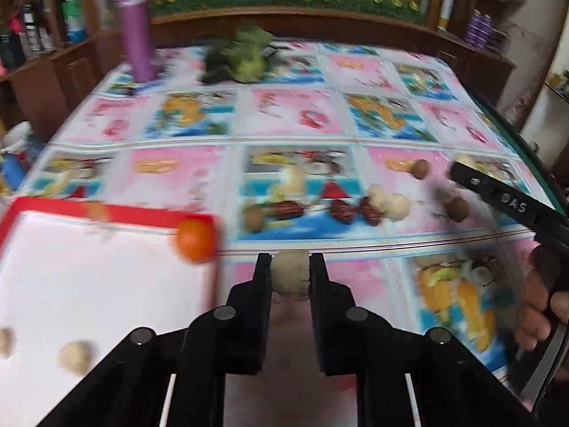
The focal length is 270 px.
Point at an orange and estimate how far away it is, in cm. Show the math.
Position in the image: (196, 238)
Edges: (195, 218), (195, 263)
Size in pixels = 263 − 218 = 45 px
Actual size ≈ 3.4 cm
Depth = focal length × actual size / size in pixels = 270 × 3.4 / 45 = 20.4 cm
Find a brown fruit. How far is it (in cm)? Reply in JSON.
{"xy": [341, 210], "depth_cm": 24.2}
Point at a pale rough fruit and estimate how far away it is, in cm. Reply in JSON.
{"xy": [80, 354], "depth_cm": 13.2}
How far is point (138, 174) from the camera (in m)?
0.276
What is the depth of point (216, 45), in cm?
35.7
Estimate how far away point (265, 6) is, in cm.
106.3
